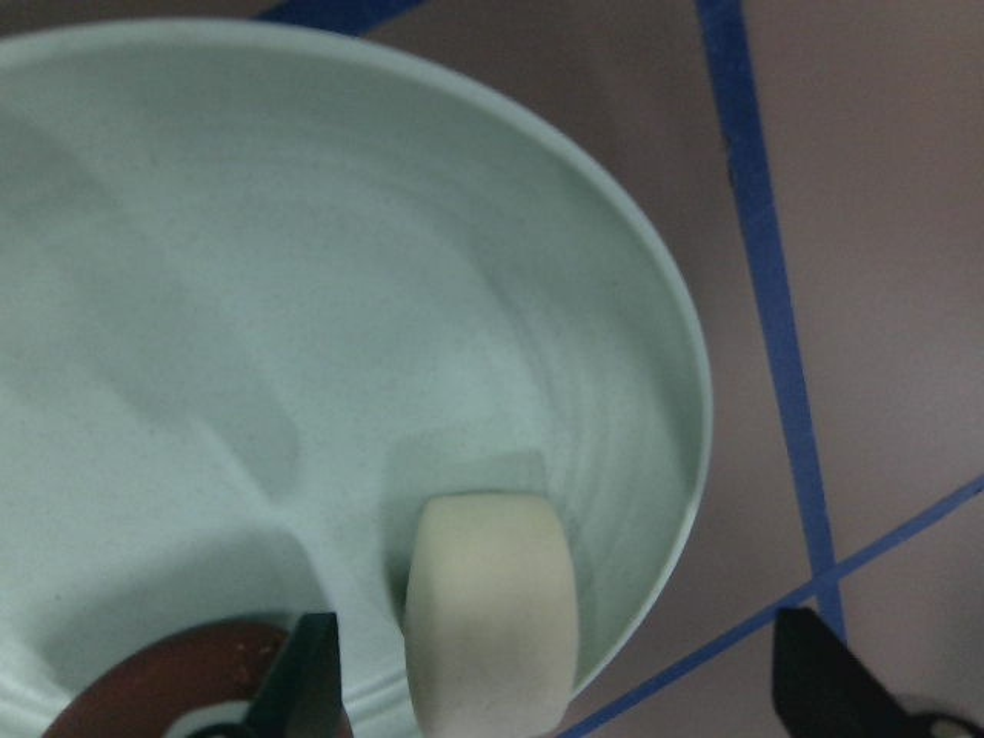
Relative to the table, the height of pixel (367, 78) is 20mm.
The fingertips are 39mm off the table.
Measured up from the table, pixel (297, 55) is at 21mm.
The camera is 138mm above the table.
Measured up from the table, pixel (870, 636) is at 0mm.
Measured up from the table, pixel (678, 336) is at 22mm.
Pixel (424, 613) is 28mm above the table.
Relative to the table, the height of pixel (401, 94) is 19mm.
